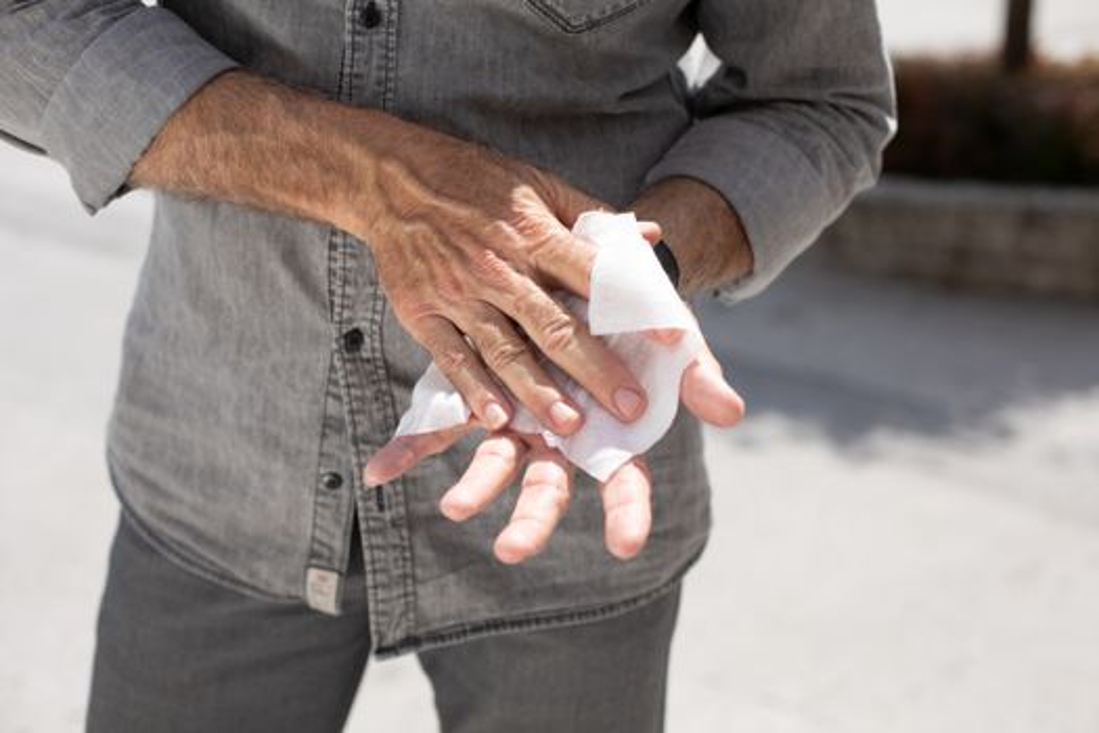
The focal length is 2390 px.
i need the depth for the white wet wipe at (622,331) About 1.26 m.
